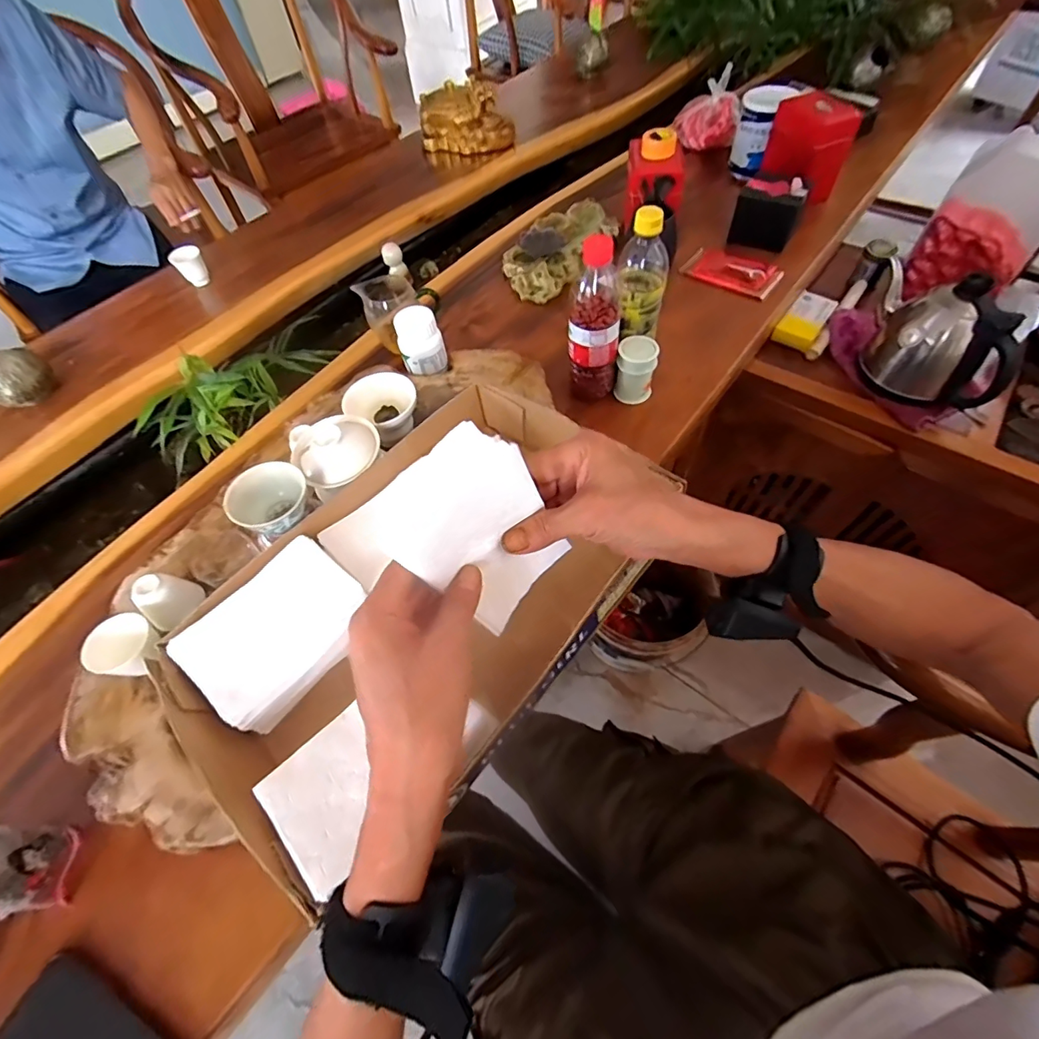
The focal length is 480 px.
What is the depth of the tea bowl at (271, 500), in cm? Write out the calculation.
Opposite edges: (234, 524), (300, 470)
True span ≈ 8.4 cm
Apparent span = √((300 − 234)² + (524 − 470)²) = 85 px
Depth = focal length × true span ÷ apparent span = 480 × 8.4 ÷ 85 = 47.4 cm
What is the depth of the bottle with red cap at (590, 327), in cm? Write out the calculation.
Opposite edges: (600, 232), (588, 401)
True span ≈ 21.0 cm
Apparent span = √((600 − 588)² + (401 − 232)²) = 169 px
Depth = focal length × true span ÷ apparent span = 480 × 21.0 ÷ 169 = 59.6 cm
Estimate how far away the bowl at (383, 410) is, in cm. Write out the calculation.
Opposite edges: (355, 381), (413, 429)
True span ≈ 9.0 cm
Apparent span = √((413 − 355)² + (429 − 381)²) = 75 px
Depth = focal length × true span ÷ apparent span = 480 × 9.0 ÷ 75 = 57.6 cm
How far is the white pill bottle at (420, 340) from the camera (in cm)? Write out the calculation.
Opposite edges: (409, 305), (431, 375)
True span ≈ 10.0 cm
Apparent span = √((431 − 409)² + (375 − 305)²) = 73 px
Depth = focal length × true span ÷ apparent span = 480 × 10.0 ÷ 73 = 65.8 cm
